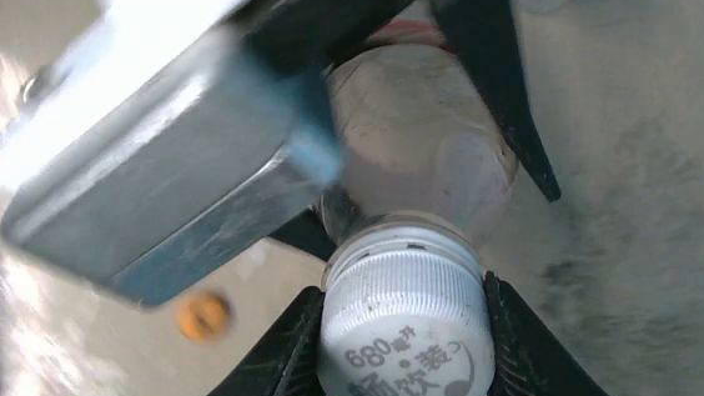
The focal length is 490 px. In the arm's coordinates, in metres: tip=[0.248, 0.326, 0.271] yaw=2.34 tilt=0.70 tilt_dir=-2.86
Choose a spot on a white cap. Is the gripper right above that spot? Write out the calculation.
White cap: at (402, 346)
Spot straight below the gripper: (407, 308)
Gap right in the image: about -0.007 m
Gap up in the image: about -0.002 m
Image right, in the arm's axes = (cos(yaw), sin(yaw)) = (cos(2.34), sin(2.34)) = (-0.696, 0.718)
Image up, in the arm's axes = (-sin(yaw), cos(yaw)) = (-0.718, -0.696)
Move = gap right * image right + gap up * image up = -0.007 * (-0.696, 0.718) + (-0.002) * (-0.718, -0.696) = (0.006, -0.004) m
New position = tip + move = (0.248, 0.326) + (0.006, -0.004) = (0.254, 0.322) m
Distance to move = sqrt(0.006^2 + (-0.004)^2) = 0.007 m
Lined up (within 0.02 m)? 0.007 < 0.02, so yes
